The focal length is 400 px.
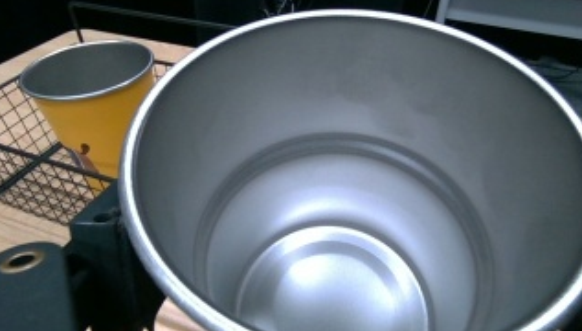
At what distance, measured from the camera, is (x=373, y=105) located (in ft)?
0.35

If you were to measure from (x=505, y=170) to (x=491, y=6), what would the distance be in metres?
1.76

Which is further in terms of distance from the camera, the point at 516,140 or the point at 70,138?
the point at 70,138

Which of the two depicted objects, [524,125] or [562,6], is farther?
[562,6]

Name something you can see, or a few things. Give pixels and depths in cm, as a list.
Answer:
- yellow cup (89, 105): 25.0 cm
- steel cup (358, 203): 12.6 cm

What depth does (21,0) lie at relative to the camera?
3.716ft

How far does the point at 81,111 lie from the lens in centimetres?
25.2

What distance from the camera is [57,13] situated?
122.6 centimetres

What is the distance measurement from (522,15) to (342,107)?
5.788 feet

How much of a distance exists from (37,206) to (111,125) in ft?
0.41

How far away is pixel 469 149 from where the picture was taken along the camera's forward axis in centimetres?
9.5

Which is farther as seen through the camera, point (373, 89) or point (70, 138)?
point (70, 138)

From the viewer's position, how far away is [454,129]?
0.10 metres

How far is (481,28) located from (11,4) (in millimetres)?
1934

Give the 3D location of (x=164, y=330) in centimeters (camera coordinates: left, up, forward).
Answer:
(7.8, -10.2, 25.1)

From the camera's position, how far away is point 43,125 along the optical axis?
1.380ft

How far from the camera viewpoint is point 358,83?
103 millimetres

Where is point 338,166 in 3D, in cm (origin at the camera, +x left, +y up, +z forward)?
(-1.5, 0.0, 12.1)
